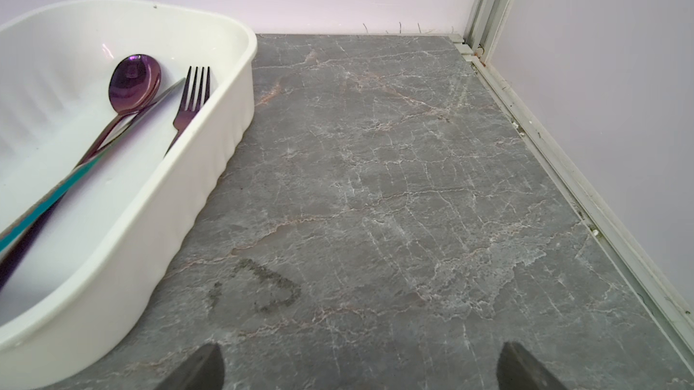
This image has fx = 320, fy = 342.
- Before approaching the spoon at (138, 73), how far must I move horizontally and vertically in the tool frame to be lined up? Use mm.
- left 176 mm, up 41 mm
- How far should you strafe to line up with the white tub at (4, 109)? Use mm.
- left 251 mm
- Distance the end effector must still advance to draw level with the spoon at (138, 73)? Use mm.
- 210 mm
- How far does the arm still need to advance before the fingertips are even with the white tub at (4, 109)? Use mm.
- 167 mm
